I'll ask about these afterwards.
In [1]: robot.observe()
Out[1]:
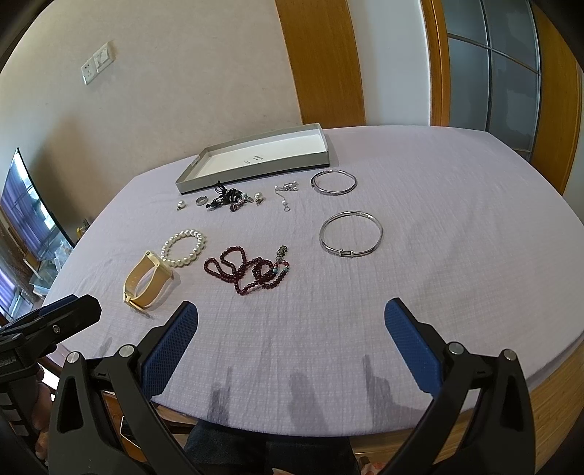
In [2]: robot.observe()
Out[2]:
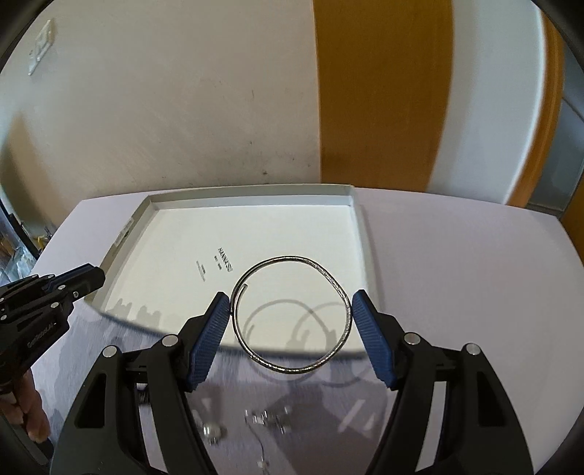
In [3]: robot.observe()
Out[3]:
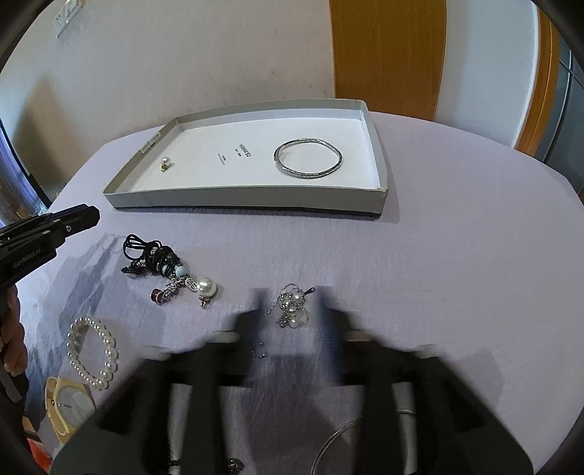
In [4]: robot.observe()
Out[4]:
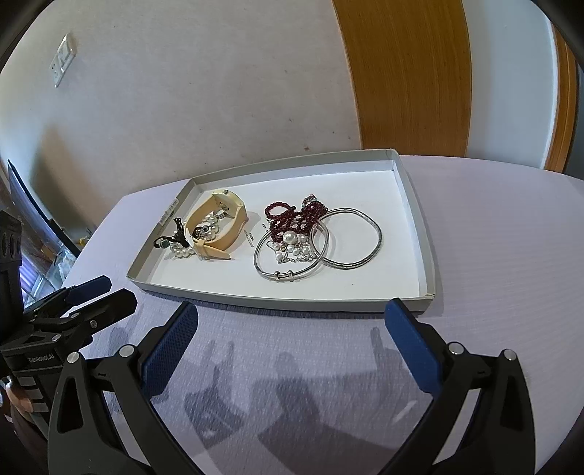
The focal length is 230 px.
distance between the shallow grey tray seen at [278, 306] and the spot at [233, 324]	4.7 centimeters
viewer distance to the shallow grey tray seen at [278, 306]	15.8 centimeters
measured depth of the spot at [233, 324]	17.4 centimeters
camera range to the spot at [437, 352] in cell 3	10.1 centimeters
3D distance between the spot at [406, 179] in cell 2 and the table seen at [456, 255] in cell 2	13.0 centimeters
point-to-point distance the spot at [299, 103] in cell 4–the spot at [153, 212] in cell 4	30.8 centimeters
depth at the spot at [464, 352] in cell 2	5.8 centimeters
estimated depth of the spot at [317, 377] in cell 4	13.0 centimeters
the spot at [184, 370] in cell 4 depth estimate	15.1 centimeters
